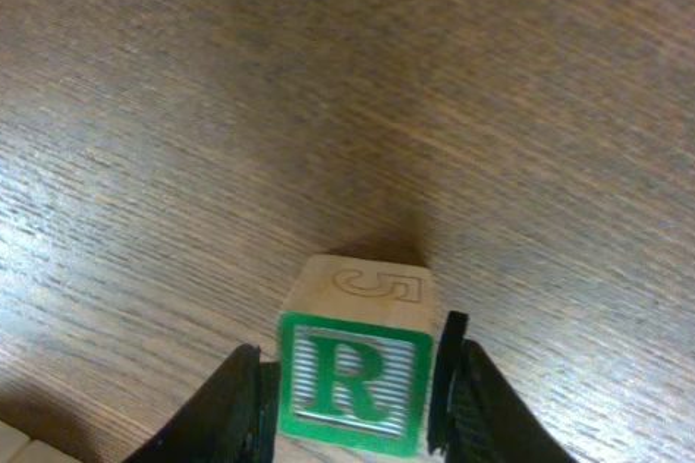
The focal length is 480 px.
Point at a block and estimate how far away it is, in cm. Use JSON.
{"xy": [357, 314], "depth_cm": 9.2}
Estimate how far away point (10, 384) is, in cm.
15.4
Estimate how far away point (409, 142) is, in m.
0.108
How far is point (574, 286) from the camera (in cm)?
11.0
